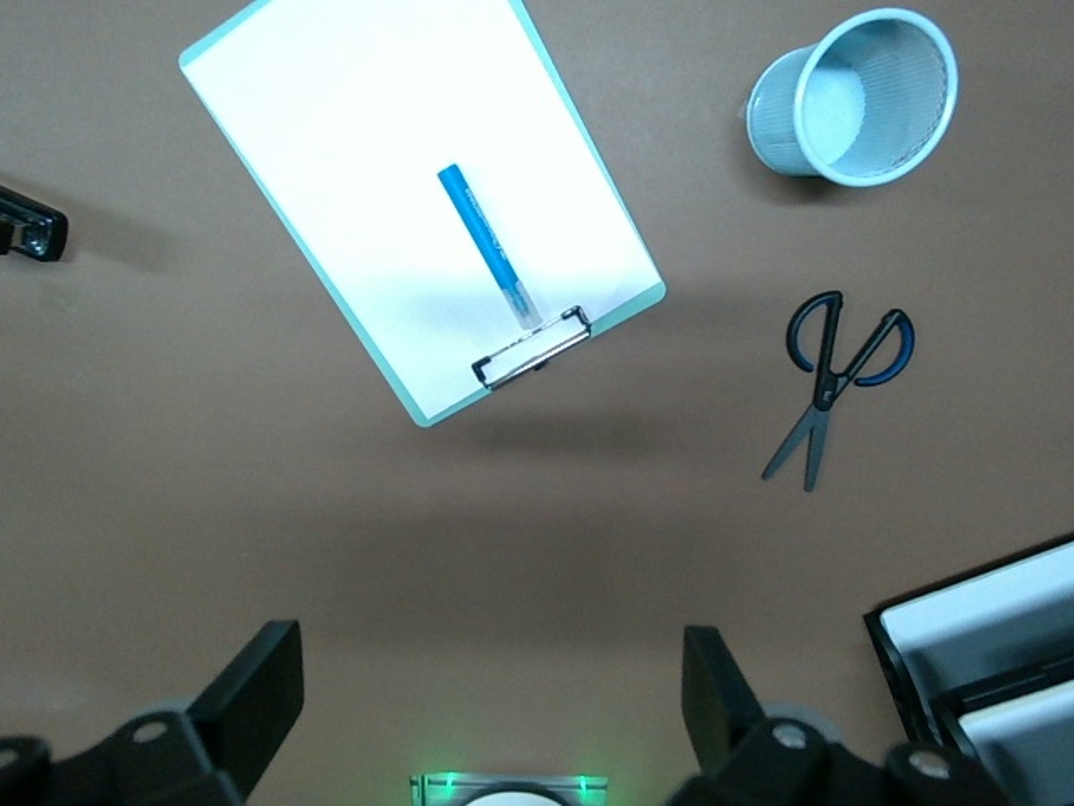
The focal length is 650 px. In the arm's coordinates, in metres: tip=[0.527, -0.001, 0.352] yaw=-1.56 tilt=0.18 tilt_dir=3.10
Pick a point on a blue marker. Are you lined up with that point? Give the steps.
Blue marker: at (453, 180)
Where the gripper would land: (526, 351)
Offset right in the image ≈ -0.048 m
Offset up in the image ≈ 0.125 m
Image right, in the arm's axes = (cos(yaw), sin(yaw)) = (cos(-1.56), sin(-1.56)) = (0.011, -1.000)
Image up, in the arm's axes = (-sin(yaw), cos(yaw)) = (1.000, 0.011)
Move = offset right × image right + offset up × image up = -0.048 × (0.011, -1.000) + 0.125 × (1.000, 0.011) = (0.124, 0.049) m
New position = tip + move = (0.527, -0.001) + (0.124, 0.049) = (0.651, 0.048) m
Length of the move = √(0.124² + 0.049²) = 0.133 m
Lined up (within 0.02 m)? 0.133 ≥ 0.02, so no
